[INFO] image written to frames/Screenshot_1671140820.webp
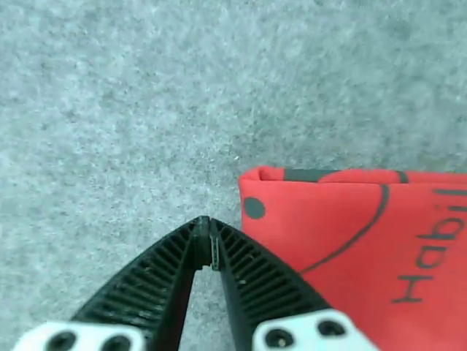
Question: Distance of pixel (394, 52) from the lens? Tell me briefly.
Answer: Depth: 13.6cm.

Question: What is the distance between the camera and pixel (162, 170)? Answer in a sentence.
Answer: The camera is 14.3cm from pixel (162, 170).

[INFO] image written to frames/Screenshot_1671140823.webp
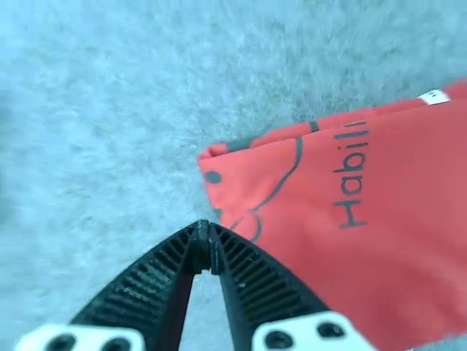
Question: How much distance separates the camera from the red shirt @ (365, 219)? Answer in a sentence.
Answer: It's roughly 19.9cm from the lens.

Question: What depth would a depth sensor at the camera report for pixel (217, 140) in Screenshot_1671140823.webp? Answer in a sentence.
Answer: Pixel (217, 140) in Screenshot_1671140823.webp sits about 20.0cm away.

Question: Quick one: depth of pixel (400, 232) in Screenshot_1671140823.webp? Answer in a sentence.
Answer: I'd estimate 19.7cm.

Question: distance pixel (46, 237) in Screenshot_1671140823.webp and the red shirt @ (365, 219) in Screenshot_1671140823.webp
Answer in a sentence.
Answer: I'd say 19.5cm.

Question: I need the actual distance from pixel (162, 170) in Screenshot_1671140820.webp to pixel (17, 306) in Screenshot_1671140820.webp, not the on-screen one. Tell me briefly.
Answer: roughly 9.6cm

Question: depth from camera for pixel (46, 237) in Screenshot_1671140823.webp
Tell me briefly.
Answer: 20.8cm or so.

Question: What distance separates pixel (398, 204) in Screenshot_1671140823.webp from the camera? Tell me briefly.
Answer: Roughly 19.6cm.

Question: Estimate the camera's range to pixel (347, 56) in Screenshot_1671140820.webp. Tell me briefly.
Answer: Somewhere near 13.5cm.

